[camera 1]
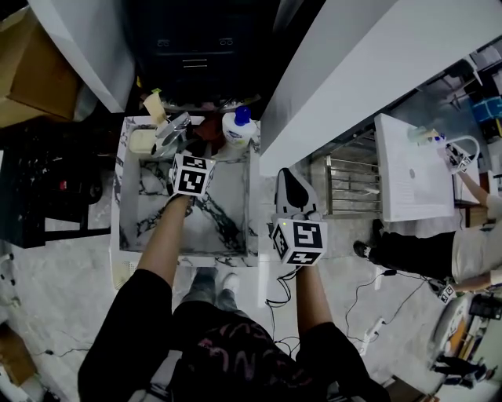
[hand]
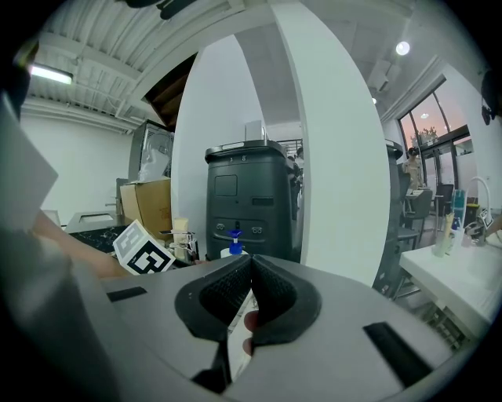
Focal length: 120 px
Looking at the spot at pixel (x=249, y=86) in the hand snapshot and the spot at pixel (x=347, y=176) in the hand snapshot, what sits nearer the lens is the spot at pixel (x=347, y=176) in the hand snapshot.
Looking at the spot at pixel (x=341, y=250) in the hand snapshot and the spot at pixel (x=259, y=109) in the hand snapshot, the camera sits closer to the spot at pixel (x=341, y=250) in the hand snapshot.
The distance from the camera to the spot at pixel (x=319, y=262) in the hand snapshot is 9.8 inches.
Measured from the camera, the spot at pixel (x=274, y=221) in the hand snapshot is 24.5 inches away.
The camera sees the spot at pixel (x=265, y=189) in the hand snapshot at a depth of 24.6 inches.
